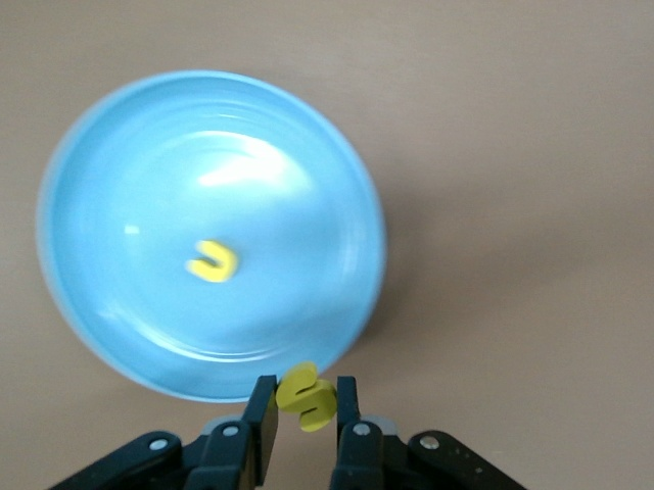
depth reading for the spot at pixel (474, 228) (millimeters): 252
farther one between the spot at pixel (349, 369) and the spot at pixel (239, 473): spot at pixel (349, 369)
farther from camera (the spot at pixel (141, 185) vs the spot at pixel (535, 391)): spot at pixel (535, 391)
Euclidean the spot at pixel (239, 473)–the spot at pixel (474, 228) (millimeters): 207
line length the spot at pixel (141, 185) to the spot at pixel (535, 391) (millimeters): 296
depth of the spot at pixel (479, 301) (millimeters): 262
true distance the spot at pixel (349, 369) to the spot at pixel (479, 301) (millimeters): 98
